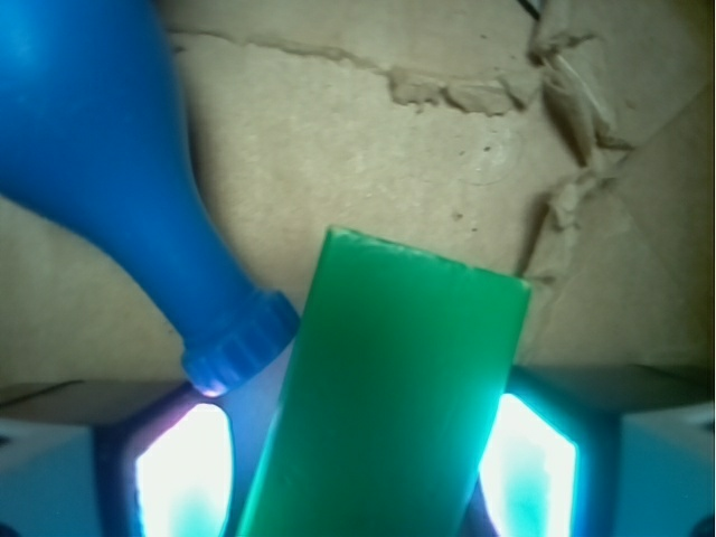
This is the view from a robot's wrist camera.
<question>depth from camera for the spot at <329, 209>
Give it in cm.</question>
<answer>approx. 6.0 cm</answer>
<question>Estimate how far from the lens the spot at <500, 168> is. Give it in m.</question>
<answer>approx. 0.062 m</answer>
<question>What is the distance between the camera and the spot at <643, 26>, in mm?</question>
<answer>approx. 60 mm</answer>
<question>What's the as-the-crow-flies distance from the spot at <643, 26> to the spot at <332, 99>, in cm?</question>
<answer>approx. 6.1 cm</answer>
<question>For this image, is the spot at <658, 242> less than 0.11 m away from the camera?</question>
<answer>yes</answer>
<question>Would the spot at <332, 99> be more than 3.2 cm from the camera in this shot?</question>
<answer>yes</answer>
